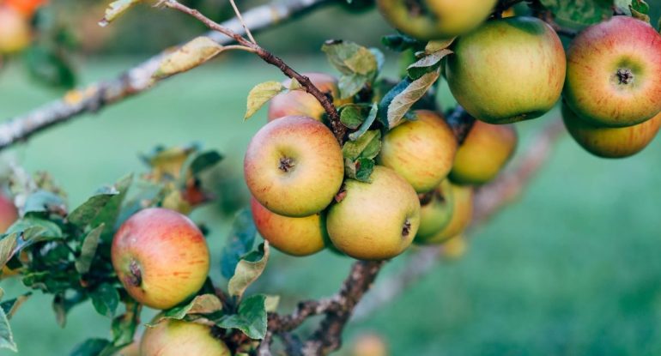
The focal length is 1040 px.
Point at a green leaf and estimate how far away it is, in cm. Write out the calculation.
Location: (238, 242)
Edges: (225, 277), (249, 209)
Size in the image = √((249 - 225)² + (277 - 209)²) = 72 px
Actual size ≈ 5.1 cm
Distance from the camera = focal length · actual size / size in the image = 1040 · 5.1 / 72 = 73.7 cm
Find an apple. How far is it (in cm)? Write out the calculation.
Location: (507, 69)
Edges: (449, 85), (564, 55)
Size in the image = √((564 - 449)² + (85 - 55)²) = 119 px
Actual size ≈ 7.0 cm
Distance from the camera = focal length · actual size / size in the image = 1040 · 7.0 / 119 = 61.2 cm
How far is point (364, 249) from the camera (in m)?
0.64
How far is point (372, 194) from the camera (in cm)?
62.8
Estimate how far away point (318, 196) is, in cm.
61.9
